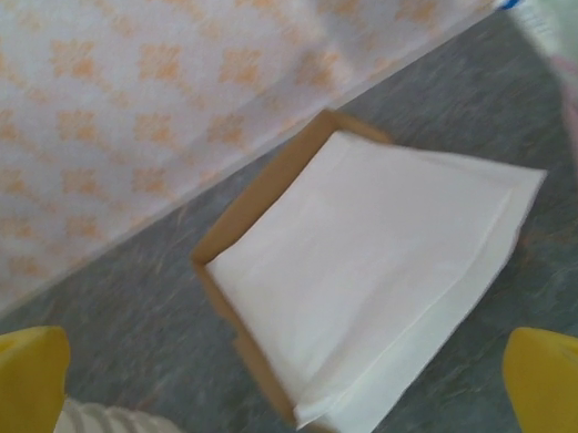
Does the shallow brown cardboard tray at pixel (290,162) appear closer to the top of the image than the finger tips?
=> Yes.
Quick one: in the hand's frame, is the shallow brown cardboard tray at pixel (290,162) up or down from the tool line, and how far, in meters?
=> Go 0.105 meters down.
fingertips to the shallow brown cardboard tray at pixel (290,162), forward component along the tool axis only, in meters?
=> Something like 0.353 meters.
